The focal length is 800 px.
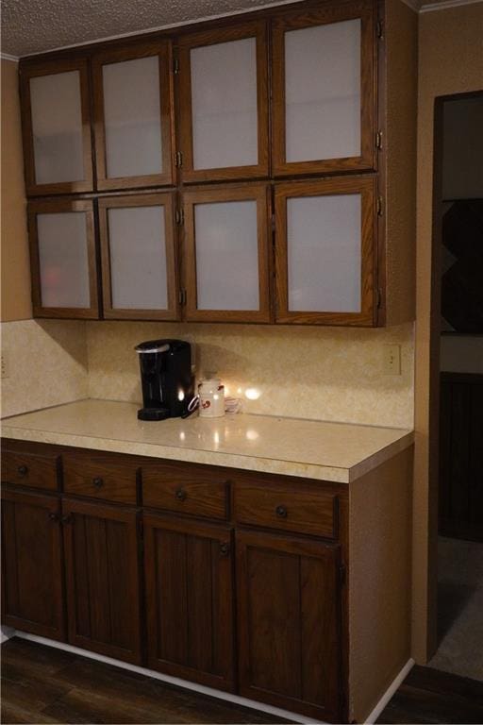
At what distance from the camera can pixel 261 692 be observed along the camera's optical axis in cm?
268

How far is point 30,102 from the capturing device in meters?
3.27

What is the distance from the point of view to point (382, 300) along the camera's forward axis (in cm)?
263

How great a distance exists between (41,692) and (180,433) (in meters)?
1.07

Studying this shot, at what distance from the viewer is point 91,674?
9.92 feet

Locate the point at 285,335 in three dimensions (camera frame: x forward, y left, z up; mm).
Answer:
(3152, -174, 106)

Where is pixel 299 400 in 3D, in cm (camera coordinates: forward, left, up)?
(315, -23, -15)

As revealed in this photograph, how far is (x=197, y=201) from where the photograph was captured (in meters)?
2.93

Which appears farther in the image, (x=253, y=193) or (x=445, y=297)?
(x=445, y=297)

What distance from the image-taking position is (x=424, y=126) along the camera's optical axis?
2.80 meters

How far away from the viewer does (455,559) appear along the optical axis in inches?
159

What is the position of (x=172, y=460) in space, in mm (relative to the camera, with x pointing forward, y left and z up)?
(2775, 242, -340)

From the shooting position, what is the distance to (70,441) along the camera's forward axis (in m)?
3.01

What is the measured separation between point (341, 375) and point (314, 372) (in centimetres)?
11

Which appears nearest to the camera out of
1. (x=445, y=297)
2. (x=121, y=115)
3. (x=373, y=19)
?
(x=373, y=19)

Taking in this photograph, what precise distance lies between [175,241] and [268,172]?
462 millimetres

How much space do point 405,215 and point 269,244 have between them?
1.58 feet

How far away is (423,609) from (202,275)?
1511 mm

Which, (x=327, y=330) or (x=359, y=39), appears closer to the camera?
(x=359, y=39)

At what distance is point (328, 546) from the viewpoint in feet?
8.13

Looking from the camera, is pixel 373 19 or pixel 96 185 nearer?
pixel 373 19

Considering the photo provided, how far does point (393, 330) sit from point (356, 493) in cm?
72

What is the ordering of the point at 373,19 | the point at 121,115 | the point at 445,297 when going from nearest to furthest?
the point at 373,19 < the point at 121,115 < the point at 445,297
